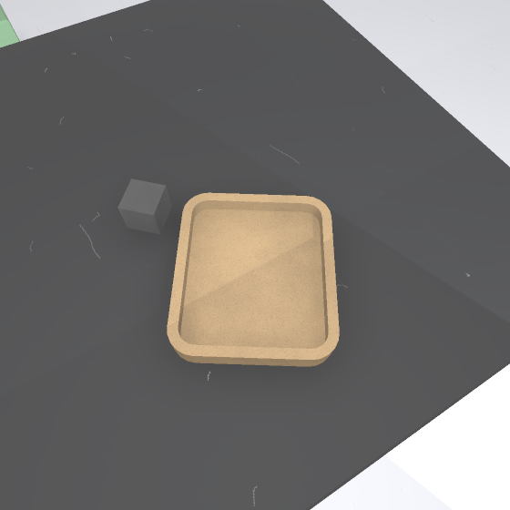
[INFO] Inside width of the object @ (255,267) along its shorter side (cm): 11.2
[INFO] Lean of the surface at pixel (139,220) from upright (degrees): 0
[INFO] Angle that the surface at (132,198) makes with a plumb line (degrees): 90
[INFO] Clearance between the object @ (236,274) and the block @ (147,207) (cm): 1.9
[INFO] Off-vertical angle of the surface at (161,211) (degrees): 0
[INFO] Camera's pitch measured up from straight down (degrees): 28
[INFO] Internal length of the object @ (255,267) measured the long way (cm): 12.8
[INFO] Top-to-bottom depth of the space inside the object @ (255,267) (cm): 1.3
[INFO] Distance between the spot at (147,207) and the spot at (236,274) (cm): 9.4
